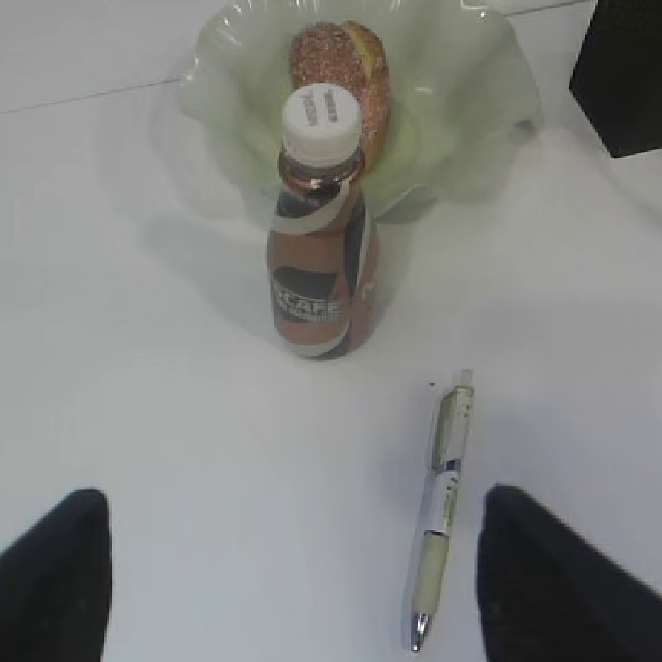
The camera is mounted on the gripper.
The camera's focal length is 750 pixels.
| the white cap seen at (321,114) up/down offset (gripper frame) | 5 centimetres up |
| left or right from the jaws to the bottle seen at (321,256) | right |
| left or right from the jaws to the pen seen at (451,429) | right |
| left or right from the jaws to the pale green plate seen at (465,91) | right |
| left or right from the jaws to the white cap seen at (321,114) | right |
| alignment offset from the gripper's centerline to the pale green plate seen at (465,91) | 12 centimetres to the right and 5 centimetres up |
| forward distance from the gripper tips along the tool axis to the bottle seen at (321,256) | 24 centimetres |
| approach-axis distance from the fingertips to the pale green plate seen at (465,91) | 42 centimetres |
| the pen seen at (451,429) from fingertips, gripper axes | 9 centimetres to the right, 11 centimetres down and 25 centimetres forward |
